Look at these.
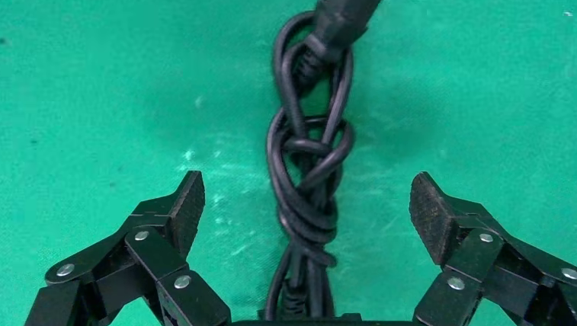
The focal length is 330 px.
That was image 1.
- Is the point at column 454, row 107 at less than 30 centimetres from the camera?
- Yes.
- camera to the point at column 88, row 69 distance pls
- About 17.8 centimetres.
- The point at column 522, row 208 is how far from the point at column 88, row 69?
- About 26.4 centimetres.
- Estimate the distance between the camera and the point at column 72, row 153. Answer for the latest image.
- About 19.0 centimetres.
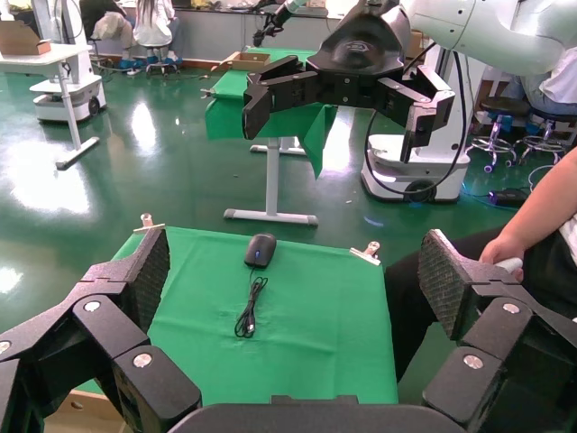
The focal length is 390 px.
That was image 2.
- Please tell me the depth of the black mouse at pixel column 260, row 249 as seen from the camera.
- About 87.4 centimetres.
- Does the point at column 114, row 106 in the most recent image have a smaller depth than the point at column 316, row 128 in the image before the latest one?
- No.
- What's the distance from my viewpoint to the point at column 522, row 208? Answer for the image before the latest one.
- About 20.2 centimetres.
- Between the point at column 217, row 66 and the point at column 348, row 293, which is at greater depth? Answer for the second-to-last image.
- The point at column 348, row 293.
